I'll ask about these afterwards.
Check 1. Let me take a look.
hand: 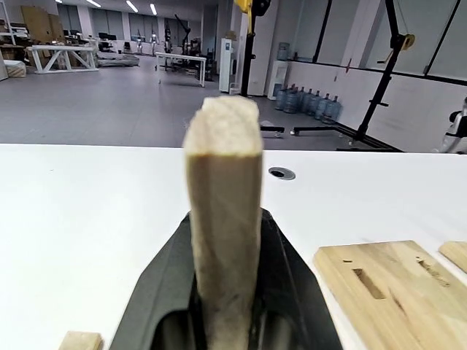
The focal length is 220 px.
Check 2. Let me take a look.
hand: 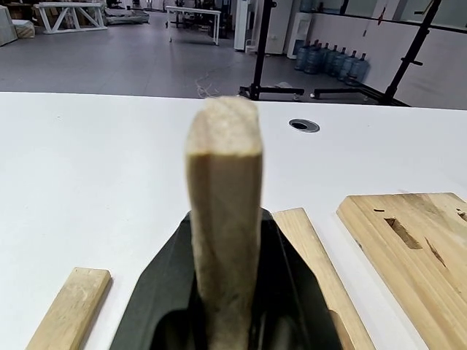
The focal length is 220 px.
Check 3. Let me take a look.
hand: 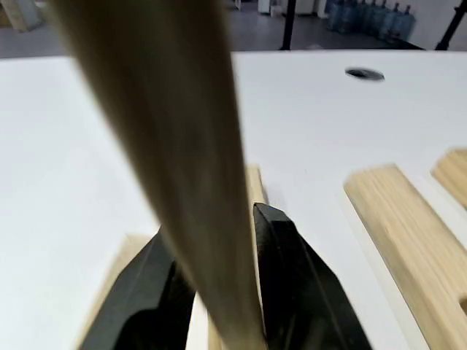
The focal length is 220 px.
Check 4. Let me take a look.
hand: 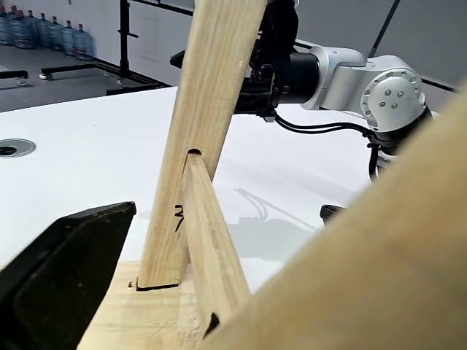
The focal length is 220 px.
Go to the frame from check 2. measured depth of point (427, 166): 35 cm
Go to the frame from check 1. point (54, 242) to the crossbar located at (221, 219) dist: 29 cm
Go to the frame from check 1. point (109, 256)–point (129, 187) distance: 14 cm
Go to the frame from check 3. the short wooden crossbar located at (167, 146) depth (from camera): 4 cm
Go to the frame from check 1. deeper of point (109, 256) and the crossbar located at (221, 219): point (109, 256)
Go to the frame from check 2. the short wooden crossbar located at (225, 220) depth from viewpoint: 5 cm
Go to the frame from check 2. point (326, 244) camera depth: 21 cm
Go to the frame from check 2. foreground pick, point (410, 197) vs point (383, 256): point (383, 256)
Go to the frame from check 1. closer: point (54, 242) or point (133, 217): point (54, 242)
